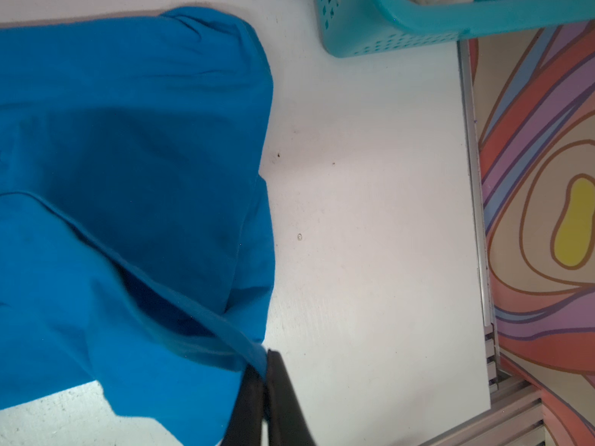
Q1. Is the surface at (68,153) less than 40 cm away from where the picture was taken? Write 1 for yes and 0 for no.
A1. 1

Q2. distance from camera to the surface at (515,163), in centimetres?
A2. 34.6 cm

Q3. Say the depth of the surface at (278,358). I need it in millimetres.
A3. 88 mm

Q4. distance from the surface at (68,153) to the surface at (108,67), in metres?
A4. 0.063 m

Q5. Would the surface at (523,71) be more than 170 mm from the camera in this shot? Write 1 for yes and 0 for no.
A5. 1

